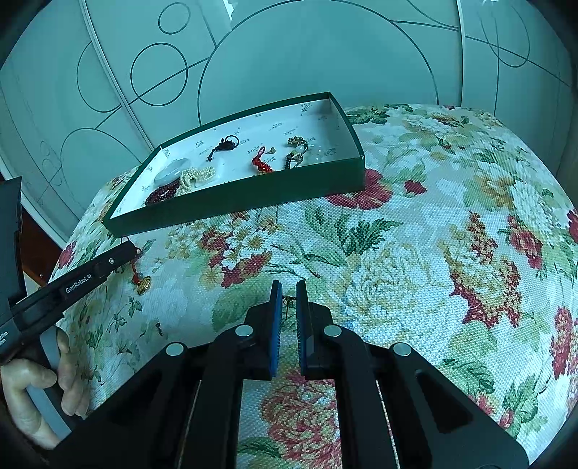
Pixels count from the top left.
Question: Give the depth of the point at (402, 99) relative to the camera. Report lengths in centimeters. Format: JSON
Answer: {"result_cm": 33.0}

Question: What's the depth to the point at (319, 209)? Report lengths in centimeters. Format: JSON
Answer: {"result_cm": 18.6}

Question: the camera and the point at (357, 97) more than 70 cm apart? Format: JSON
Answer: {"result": false}

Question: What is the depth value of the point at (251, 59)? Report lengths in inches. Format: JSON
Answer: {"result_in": 11.9}

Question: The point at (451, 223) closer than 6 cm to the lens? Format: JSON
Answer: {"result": false}

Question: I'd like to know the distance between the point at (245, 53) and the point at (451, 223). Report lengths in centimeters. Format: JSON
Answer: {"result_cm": 40.1}

